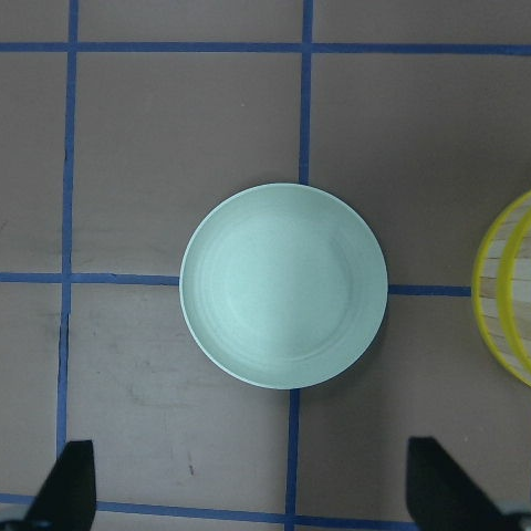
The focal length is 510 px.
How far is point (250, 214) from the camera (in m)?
0.515
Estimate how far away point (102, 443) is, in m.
0.539
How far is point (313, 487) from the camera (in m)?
0.523
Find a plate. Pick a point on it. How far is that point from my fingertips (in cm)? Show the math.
Where the fingertips would meet: pixel (247, 450), depth ≈ 16.0 cm
Plate: pixel (284, 288), depth ≈ 51.9 cm
Ahead = object depth − fingertip depth = 51.9 − 16.0 = 35.9 cm
Right of the fingertips ≈ 6.4 cm
Down from the fingertips ≈ -3.4 cm
Distance = √(ahead² + right² + down²) = √(35.9² + 6.4² + (-3.4)²) = 36.6 cm
